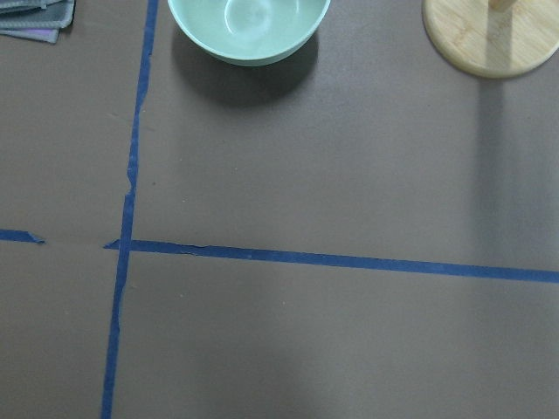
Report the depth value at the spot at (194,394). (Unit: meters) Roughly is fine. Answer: Depth: 0.36 meters.
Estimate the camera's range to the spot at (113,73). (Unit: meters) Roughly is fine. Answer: Approximately 0.38 meters.
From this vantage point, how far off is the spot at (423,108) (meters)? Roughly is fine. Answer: Somewhere near 0.37 meters.
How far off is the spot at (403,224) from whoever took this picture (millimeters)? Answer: Roughly 364 millimeters from the viewpoint.
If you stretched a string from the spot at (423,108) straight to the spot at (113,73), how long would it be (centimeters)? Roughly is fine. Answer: Just about 29 centimeters.
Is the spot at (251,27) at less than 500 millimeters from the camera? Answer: yes
